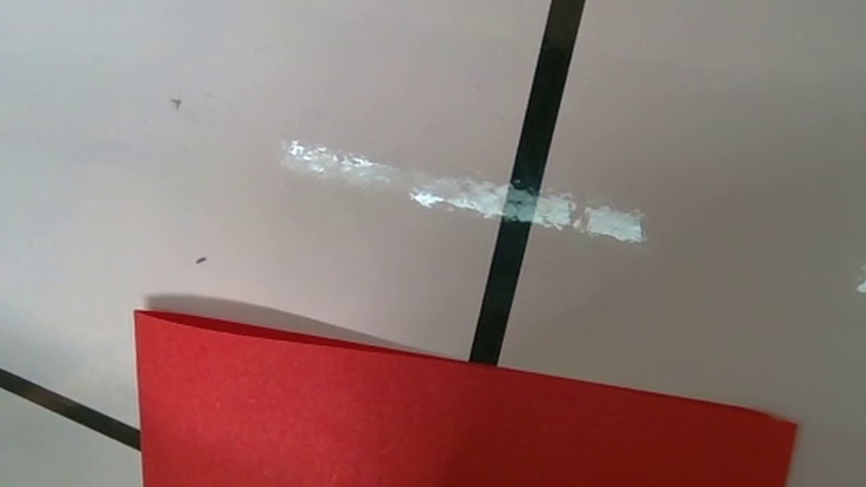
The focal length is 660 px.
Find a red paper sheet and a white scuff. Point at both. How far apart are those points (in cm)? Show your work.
Red paper sheet: pixel (293, 446), depth ≈ 9.8 cm
White scuff: pixel (552, 210), depth ≈ 8.0 cm
Offset in the image plane ≈ 4.8 cm
Depth offset = 9.8 - 8.0 = 1.8 cm
Total distance = √(offset in the image plane² + depth offset²) = √(4.8² + 1.8²) = 5.1 cm
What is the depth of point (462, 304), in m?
0.087
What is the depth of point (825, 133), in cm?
6.8
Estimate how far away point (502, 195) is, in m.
0.082
